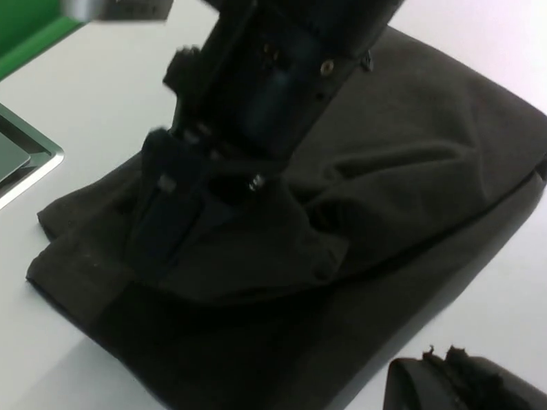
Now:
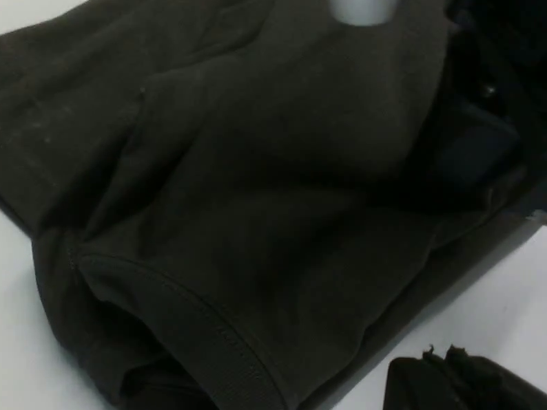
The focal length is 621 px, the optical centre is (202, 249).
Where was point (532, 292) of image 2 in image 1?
[467, 333]
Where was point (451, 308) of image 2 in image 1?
[406, 351]
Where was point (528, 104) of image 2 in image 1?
moved
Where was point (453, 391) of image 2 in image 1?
on the gripper
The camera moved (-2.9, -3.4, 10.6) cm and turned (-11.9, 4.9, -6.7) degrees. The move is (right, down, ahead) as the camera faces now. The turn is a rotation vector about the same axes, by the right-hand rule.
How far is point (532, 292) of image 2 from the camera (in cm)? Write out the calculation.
Match in image 1: (467, 333)
Lens distortion: small
Corrected for the turn = (467, 333) rotated by (11.9, -4.9, 6.7) degrees = (400, 229)
Shift in x = 400 - 532 = -132 px
Pixels from centre = 400 - 202 = 198 px
Depth = (focal length * move right - pixels from centre * move ahead) / shift = (621 * (-2.9) - 198 * 10.6) / (-132) = (-1800.9 - 2098.8) / (-132) = -3899.7 / (-132) = 29.5 cm
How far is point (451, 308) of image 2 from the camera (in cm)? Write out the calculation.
Match in image 1: (406, 351)
Lens distortion: small
Corrected for the turn = (406, 351) rotated by (11.9, -4.9, 6.7) degrees = (341, 240)
Shift in x = 341 - 451 = -110 px
Pixels from centre = 341 - 202 = 139 px
Depth = (focal length * move right - pixels from centre * move ahead) / shift = (621 * (-2.9) - 139 * 10.6) / (-110) = (-1800.9 - 1473.4) / (-110) = -3274.3 / (-110) = 29.8 cm
